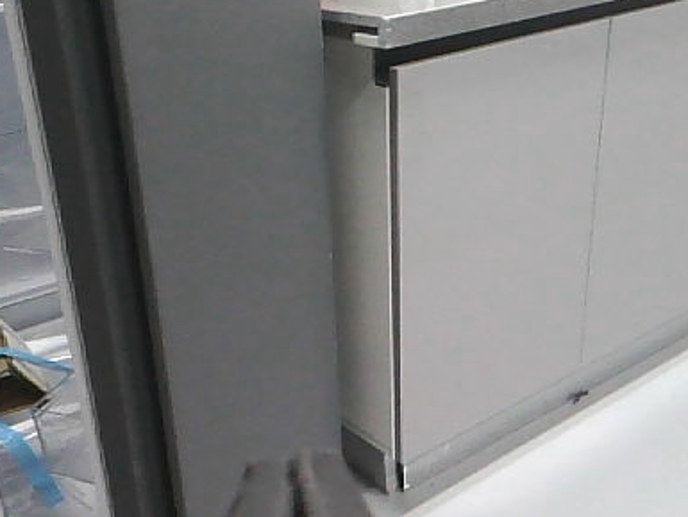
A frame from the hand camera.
Between pixel (420, 328) and pixel (535, 466), the one that lies farther from the camera is pixel (535, 466).
Measured from the camera, the farther of pixel (183, 0) and pixel (510, 74) is pixel (510, 74).
Pixel (442, 142) sits 4.2 feet from the camera.
A string stretched from pixel (535, 466) to pixel (420, 328) would measure 1.3 feet.
